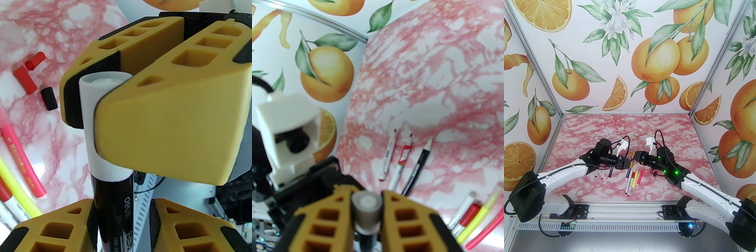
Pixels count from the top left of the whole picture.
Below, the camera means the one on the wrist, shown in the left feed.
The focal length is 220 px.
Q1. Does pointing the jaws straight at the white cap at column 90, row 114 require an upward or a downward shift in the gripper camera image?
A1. Up.

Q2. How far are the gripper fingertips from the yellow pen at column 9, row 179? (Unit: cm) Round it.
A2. 16 centimetres.

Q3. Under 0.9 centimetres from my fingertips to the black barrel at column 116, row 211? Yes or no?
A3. No.

